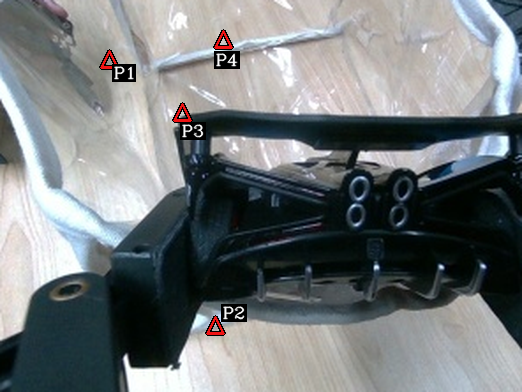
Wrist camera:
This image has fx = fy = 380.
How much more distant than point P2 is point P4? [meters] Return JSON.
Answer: {"answer_m": 0.116}
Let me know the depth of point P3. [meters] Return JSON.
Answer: {"answer_m": 0.350}
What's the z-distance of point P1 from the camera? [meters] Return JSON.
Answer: {"answer_m": 0.381}
